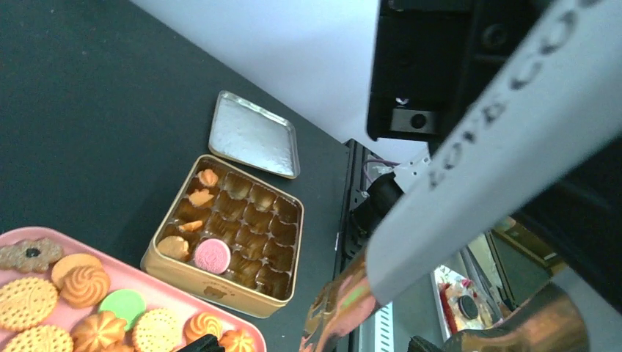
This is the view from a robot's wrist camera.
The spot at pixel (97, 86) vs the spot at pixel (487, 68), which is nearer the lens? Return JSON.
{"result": "spot at pixel (487, 68)"}

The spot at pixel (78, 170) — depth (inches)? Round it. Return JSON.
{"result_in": 16}

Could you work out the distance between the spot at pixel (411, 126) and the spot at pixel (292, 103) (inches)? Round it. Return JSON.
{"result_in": 30}

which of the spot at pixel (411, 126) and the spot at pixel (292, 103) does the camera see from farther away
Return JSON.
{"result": "spot at pixel (292, 103)"}

